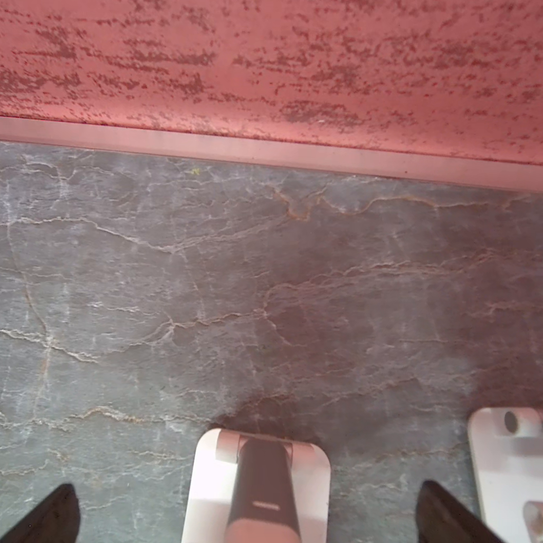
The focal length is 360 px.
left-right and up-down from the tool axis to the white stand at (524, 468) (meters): right 0.133, then down 0.052
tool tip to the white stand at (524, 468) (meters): 0.154
